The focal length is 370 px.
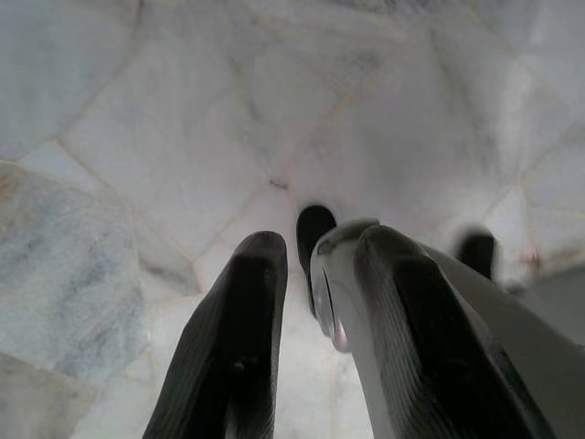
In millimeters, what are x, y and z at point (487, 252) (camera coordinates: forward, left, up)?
(646, -337, -59)

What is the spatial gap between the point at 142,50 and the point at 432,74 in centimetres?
50.2

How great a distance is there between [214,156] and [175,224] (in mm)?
136

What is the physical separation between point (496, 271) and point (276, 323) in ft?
2.239

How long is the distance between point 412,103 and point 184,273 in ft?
1.620

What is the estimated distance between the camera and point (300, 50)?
24.98 inches

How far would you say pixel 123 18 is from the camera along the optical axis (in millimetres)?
639

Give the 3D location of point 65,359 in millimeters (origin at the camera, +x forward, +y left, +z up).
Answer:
(668, 414, -255)

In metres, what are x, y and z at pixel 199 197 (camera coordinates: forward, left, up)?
(0.646, 0.165, 0.038)

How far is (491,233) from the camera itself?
645 millimetres

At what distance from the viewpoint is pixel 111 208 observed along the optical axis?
25.66 inches

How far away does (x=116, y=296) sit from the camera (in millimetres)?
659

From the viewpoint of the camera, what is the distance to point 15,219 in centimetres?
65.8

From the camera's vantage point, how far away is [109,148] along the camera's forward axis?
0.646 metres

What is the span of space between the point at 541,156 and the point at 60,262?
86.4 centimetres

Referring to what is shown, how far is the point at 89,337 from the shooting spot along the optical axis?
66.5 centimetres

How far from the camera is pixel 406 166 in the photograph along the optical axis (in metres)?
0.639

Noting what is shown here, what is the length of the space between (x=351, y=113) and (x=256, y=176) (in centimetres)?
19.5
